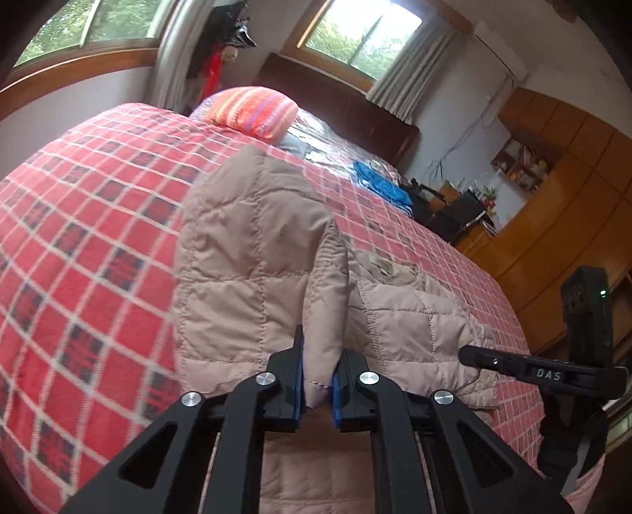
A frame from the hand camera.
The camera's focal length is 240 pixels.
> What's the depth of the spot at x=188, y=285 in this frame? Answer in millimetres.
118
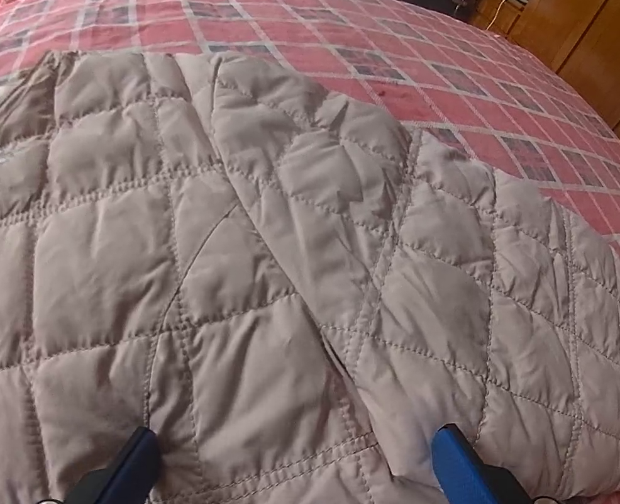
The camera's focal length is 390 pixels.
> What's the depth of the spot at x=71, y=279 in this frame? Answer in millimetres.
112
